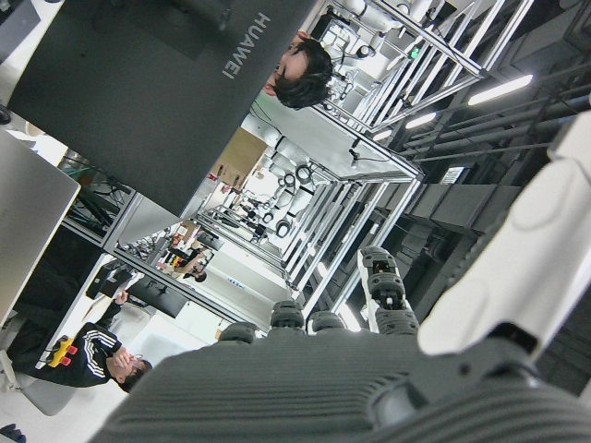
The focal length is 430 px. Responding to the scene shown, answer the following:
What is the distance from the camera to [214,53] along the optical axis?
62.5 centimetres

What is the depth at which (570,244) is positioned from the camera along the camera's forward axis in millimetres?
76

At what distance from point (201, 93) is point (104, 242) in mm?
1754

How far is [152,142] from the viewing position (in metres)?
0.631

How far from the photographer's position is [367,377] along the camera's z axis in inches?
3.35

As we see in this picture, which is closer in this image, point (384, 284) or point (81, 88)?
point (384, 284)

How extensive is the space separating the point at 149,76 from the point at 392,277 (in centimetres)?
55.7

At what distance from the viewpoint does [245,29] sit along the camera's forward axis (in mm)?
625

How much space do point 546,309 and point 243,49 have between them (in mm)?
626

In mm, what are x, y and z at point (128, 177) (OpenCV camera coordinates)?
(-248, -69, 632)

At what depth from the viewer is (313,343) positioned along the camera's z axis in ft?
0.320

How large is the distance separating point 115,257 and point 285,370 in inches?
90.12

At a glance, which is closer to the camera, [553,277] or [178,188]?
[553,277]

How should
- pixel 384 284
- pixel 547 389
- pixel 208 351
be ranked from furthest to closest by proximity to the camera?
pixel 384 284, pixel 208 351, pixel 547 389

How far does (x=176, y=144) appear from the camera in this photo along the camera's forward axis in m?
0.631

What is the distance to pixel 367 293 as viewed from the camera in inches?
8.21

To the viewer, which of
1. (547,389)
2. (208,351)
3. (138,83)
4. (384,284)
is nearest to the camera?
(547,389)

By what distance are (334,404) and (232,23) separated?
643 millimetres

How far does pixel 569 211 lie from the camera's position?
0.252 ft

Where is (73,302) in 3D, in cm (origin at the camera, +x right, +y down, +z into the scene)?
(-115.7, 40.3, 221.4)

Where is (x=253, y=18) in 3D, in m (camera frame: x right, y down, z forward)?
(-0.063, -0.301, 0.627)

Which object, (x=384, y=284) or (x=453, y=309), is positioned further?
(x=384, y=284)

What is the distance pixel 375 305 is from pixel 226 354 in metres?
0.113
